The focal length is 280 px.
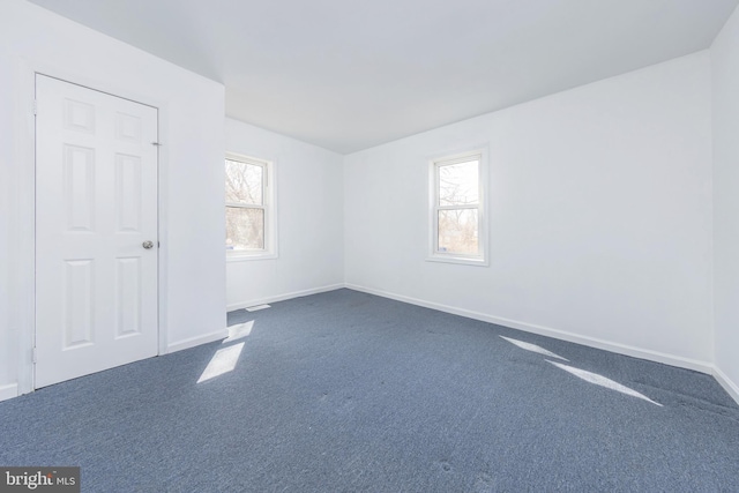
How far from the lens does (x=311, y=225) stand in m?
4.85

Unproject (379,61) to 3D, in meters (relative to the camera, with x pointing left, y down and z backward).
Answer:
(-0.09, -1.61, -2.43)

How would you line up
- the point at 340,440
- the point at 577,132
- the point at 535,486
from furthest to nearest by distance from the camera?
the point at 577,132
the point at 340,440
the point at 535,486

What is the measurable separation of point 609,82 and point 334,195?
3.95m

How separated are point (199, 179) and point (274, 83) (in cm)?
120

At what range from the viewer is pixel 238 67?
8.29 feet

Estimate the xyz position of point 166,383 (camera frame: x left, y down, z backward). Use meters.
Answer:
(1.47, 0.99, -2.02)

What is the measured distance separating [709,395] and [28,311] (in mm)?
4656

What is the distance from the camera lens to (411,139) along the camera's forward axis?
14.0 feet

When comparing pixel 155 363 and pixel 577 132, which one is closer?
pixel 155 363

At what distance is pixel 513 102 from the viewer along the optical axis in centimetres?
311

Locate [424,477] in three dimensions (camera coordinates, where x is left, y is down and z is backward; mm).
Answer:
(-250, 1051, -1271)

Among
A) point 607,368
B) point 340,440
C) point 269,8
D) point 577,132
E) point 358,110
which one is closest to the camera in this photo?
point 340,440

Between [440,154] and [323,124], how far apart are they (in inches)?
65.6

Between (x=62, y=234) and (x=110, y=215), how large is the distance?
302mm

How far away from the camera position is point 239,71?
2.58m

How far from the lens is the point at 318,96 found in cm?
304

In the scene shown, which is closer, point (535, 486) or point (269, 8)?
point (535, 486)

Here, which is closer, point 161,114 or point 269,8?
point 269,8

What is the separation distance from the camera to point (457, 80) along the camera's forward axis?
271 cm

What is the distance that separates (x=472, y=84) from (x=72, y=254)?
12.2 ft

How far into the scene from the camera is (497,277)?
3391 millimetres

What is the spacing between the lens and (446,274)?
12.8 ft
